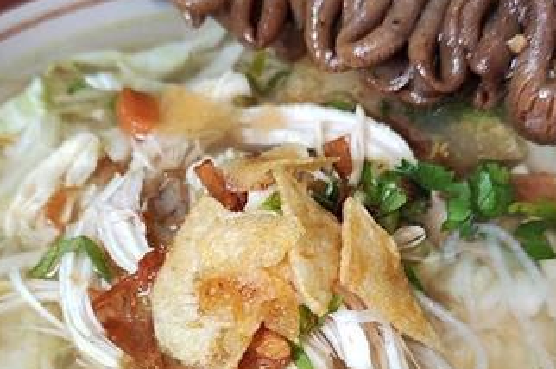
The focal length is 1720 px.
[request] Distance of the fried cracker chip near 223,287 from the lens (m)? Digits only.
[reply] 0.409
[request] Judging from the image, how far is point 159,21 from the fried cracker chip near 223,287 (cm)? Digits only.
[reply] 11.3
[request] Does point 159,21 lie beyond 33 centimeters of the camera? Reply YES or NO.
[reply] YES
